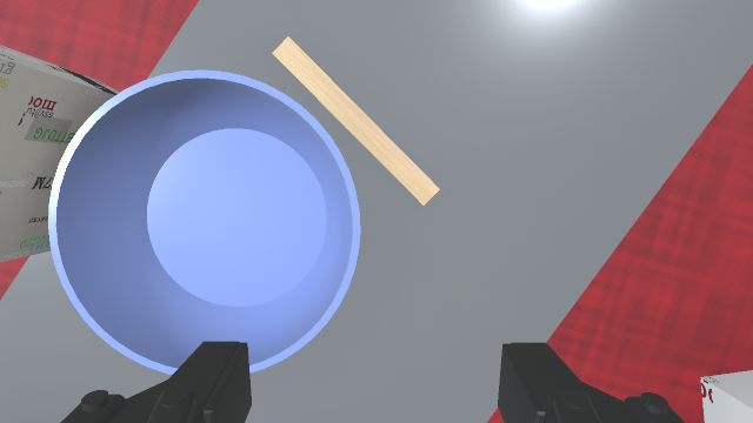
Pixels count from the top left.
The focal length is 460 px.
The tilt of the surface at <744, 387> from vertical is 0 deg.
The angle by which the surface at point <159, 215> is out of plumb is 90 deg.
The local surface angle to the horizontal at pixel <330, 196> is 56 deg.
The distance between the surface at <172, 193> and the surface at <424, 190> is 10 centimetres.
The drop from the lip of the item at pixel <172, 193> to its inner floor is 4 centimetres.
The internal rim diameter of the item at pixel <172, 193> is 10 centimetres.
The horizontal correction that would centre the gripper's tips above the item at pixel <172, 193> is 7 centimetres.
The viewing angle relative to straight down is 4 deg.
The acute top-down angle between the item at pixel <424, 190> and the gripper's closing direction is 45 deg.
